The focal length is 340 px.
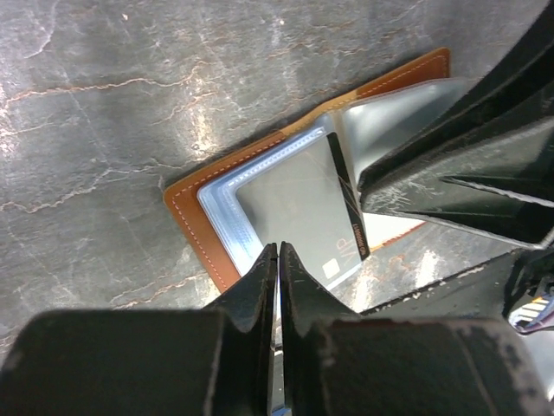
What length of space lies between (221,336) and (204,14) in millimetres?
122

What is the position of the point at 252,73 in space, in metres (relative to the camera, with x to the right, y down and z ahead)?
(-0.012, -0.055, 0.138)

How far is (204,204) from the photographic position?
14.5cm

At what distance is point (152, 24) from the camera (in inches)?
4.50

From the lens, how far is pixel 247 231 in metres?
0.156

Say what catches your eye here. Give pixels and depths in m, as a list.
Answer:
- card (299, 204): 0.163 m

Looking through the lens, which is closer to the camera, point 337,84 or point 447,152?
point 447,152

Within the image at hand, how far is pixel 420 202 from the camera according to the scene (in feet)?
0.508

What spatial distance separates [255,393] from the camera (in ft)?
0.199

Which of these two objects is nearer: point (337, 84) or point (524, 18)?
point (337, 84)

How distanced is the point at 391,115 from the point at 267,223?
8.2cm

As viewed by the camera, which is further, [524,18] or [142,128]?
[524,18]

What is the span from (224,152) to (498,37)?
18.0 cm

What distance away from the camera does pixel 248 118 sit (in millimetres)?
144

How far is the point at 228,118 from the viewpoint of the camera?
14.0 cm

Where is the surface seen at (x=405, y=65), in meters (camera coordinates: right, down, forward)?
(0.063, -0.073, 0.171)

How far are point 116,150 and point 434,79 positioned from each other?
0.161 metres

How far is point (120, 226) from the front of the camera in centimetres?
13.7
